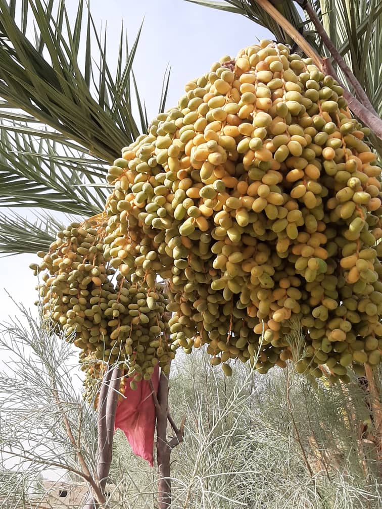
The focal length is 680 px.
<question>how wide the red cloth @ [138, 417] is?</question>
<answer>14cm</answer>
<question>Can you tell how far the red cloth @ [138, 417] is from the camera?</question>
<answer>243cm</answer>
